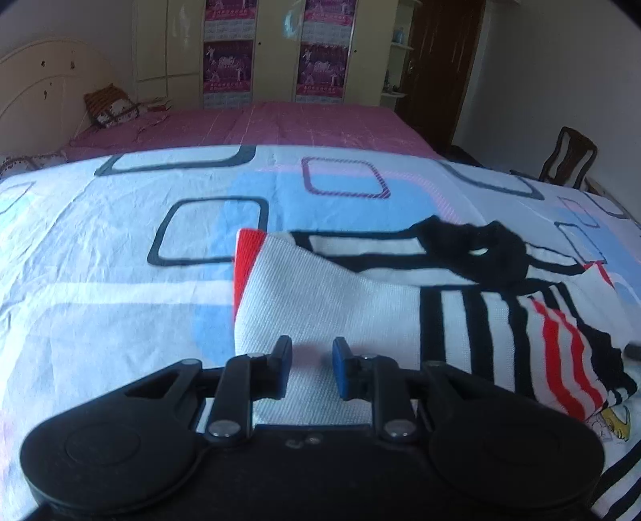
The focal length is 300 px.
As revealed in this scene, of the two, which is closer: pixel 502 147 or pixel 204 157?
pixel 204 157

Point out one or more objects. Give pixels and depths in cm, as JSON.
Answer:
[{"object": "striped garment", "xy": [360, 305], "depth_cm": 20.0}, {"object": "patterned bed", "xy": [99, 281], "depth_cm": 19.9}]

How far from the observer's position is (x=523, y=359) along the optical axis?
0.551 ft

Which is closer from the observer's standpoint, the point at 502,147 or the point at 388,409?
the point at 388,409

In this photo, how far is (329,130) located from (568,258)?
1184 millimetres

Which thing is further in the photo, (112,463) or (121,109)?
(121,109)

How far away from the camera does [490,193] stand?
1.363 feet

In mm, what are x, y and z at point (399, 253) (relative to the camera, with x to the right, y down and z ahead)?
(76, -17, 262)

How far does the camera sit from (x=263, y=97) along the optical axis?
6.810 ft

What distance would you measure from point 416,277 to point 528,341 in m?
0.110

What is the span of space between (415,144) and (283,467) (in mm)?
1478

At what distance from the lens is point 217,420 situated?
0.061 m

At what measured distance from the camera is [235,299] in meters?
0.185

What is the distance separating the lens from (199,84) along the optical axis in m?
1.878

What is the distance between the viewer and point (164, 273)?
0.215 metres

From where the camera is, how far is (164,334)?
0.573 ft

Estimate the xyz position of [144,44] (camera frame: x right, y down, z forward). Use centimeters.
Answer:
(-133.0, -176.7, 149.1)

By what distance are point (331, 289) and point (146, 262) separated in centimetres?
15.6
